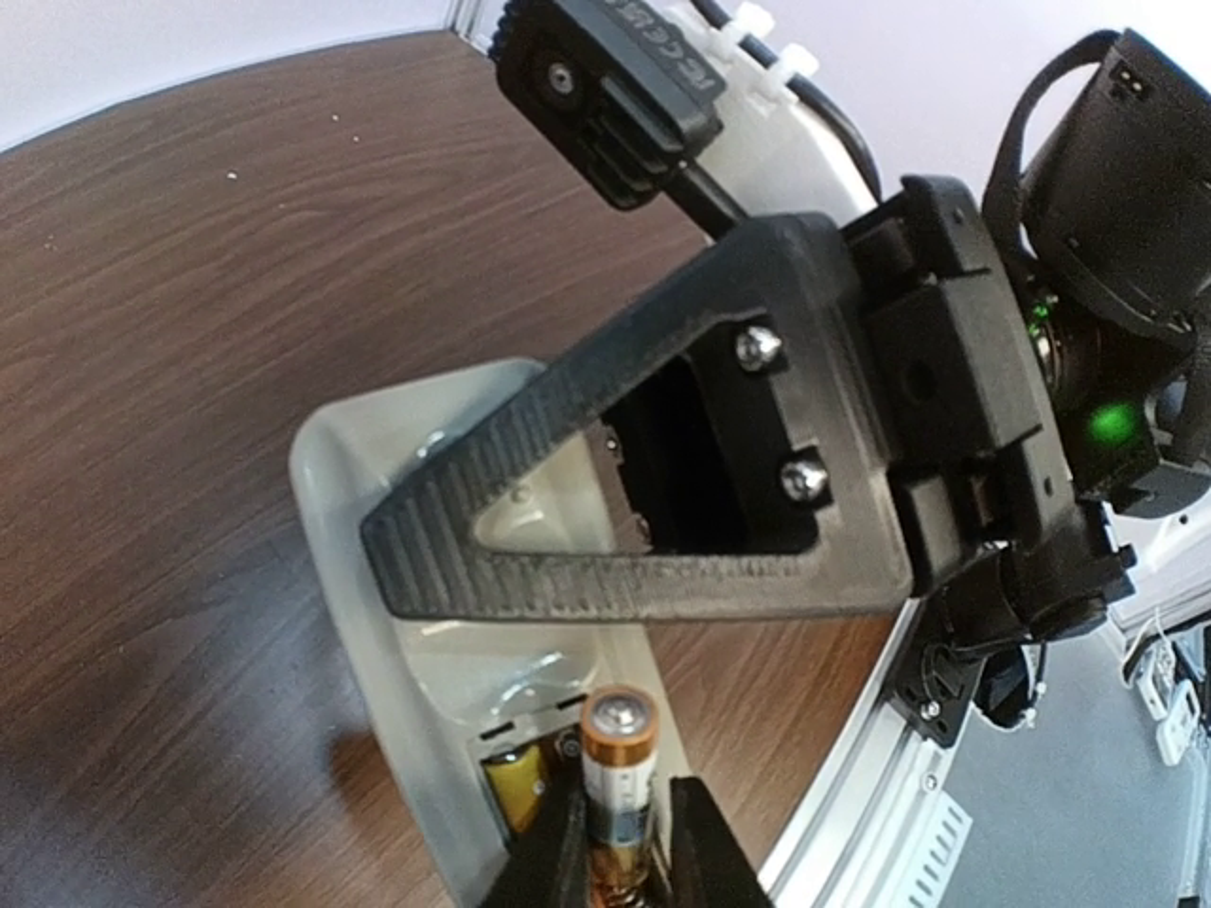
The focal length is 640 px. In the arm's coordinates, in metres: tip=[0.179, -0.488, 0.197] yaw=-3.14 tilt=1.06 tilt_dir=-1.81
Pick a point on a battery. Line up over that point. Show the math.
Battery: pixel (615, 740)
Where the gripper would land: (628, 802)
Offset right in the picture ~ -0.011 m
Offset up in the picture ~ 0.007 m
Picture right, in the arm's axes = (cos(yaw), sin(yaw)) = (cos(-3.14), sin(-3.14)) = (-1.000, -0.002)
Picture up, in the arm's axes = (-sin(yaw), cos(yaw)) = (0.002, -1.000)
Move = offset right * picture right + offset up * picture up = -0.011 * (-1.000, -0.002) + 0.007 * (0.002, -1.000) = (0.011, -0.007) m
Goal = tip + move = (0.179, -0.488) + (0.011, -0.007) = (0.190, -0.495) m
Length of the move = sqrt(0.011**2 + (-0.007)**2) = 0.013 m
Lined up already (within 0.02 m)? 0.013 < 0.02, so yes
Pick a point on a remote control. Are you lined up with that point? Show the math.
Remote control: pixel (362, 473)
Where the gripper would land: (628, 802)
Offset right in the picture ~ -0.050 m
Offset up in the picture ~ 0.041 m
Picture right, in the arm's axes = (cos(yaw), sin(yaw)) = (cos(-3.14), sin(-3.14)) = (-1.000, -0.002)
Picture up, in the arm's axes = (-sin(yaw), cos(yaw)) = (0.002, -1.000)
Move = offset right * picture right + offset up * picture up = -0.050 * (-1.000, -0.002) + 0.041 * (0.002, -1.000) = (0.050, -0.041) m
Goal = tip + move = (0.179, -0.488) + (0.050, -0.041) = (0.229, -0.529) m
Length of the move = sqrt(0.050**2 + (-0.041)**2) = 0.065 m
Lined up (within 0.02 m)? 0.065 >= 0.02, so no
